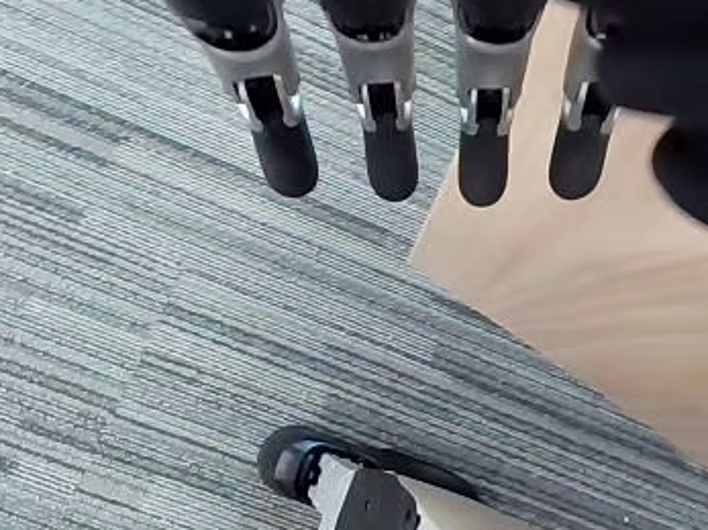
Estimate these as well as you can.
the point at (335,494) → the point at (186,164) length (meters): 0.33
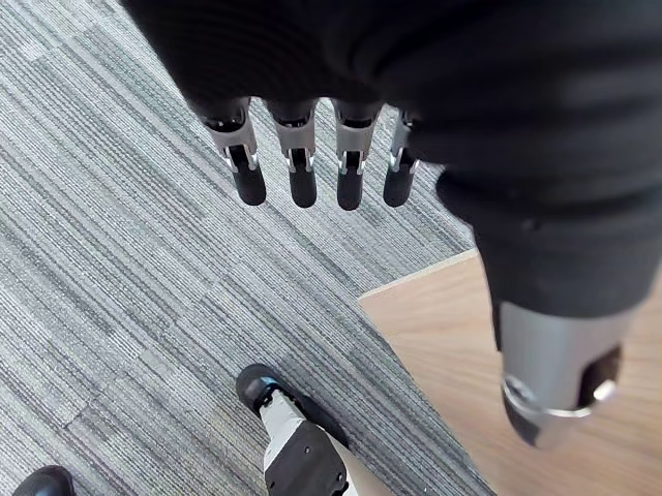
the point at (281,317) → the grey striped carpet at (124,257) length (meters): 0.25
